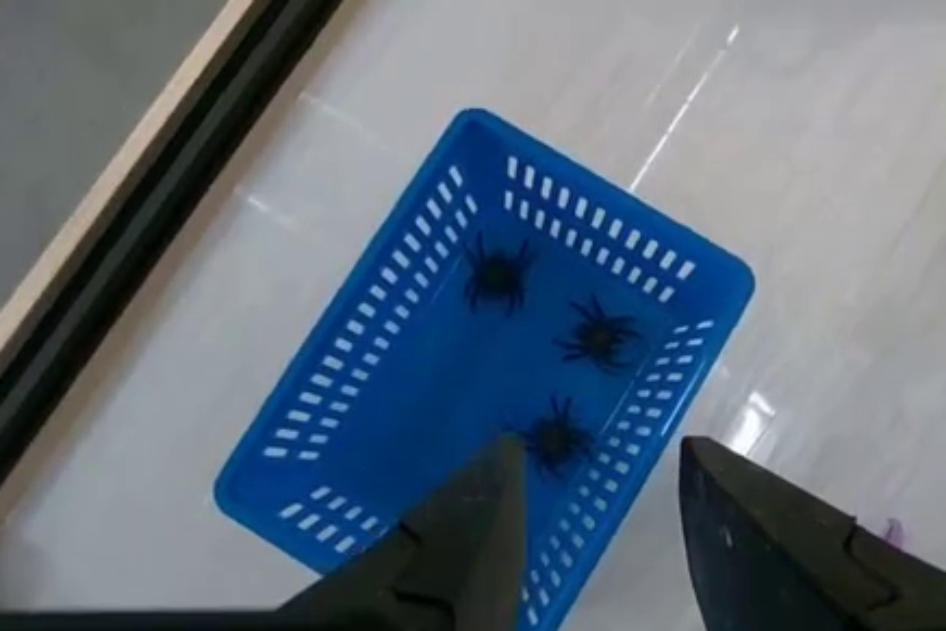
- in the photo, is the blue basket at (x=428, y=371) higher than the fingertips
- Yes.
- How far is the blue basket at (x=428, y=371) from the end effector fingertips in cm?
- Close to 17.3 cm.
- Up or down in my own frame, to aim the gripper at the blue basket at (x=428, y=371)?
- In the gripper's own frame, pointing straight at the blue basket at (x=428, y=371) requires the gripper to move down.
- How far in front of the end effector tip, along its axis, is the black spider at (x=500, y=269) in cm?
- About 17.4 cm along the axis.
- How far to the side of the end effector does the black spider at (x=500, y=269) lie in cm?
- Roughly 2.7 cm to the left for the black spider at (x=500, y=269).
